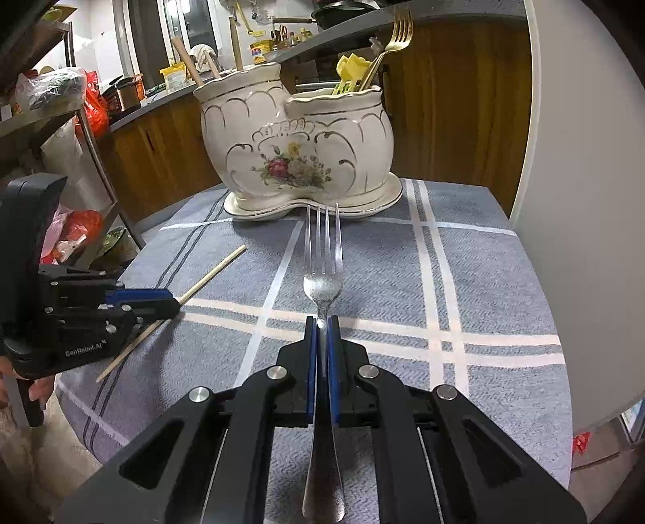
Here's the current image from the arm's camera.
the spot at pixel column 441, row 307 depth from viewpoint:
15 cm
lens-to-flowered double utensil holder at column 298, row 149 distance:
18 cm
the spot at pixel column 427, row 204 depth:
24 cm
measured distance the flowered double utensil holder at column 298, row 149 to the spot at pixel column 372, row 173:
6 cm
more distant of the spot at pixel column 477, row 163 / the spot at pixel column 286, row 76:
the spot at pixel column 286, row 76
